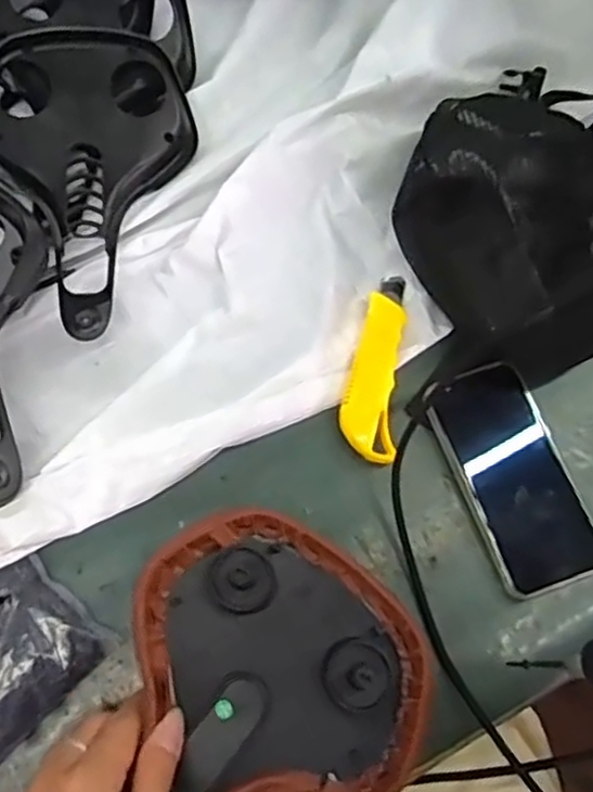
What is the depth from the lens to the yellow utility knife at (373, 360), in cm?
52.9
